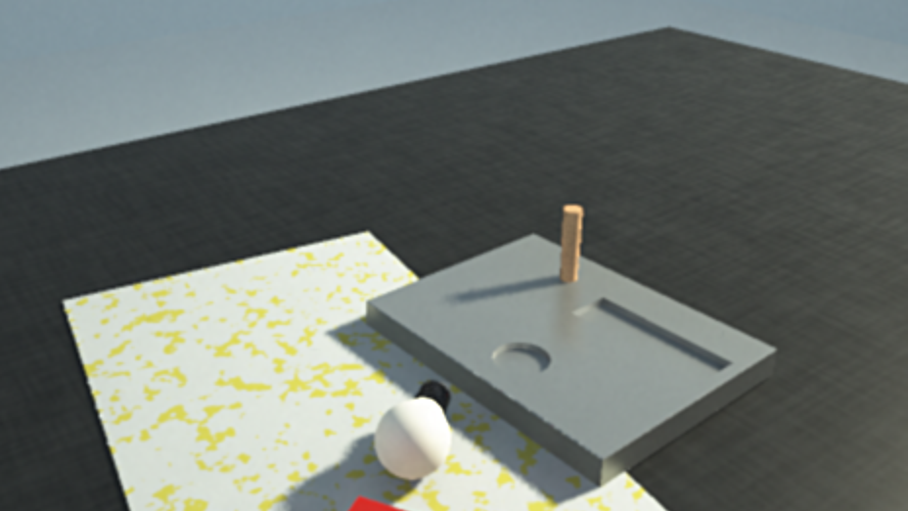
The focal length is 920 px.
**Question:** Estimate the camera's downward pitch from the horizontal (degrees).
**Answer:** 28

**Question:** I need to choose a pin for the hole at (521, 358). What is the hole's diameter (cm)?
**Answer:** 3

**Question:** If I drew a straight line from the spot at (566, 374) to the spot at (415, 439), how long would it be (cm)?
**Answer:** 10

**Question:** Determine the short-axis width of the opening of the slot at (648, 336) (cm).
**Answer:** 3

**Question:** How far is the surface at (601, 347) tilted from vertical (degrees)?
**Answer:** 90

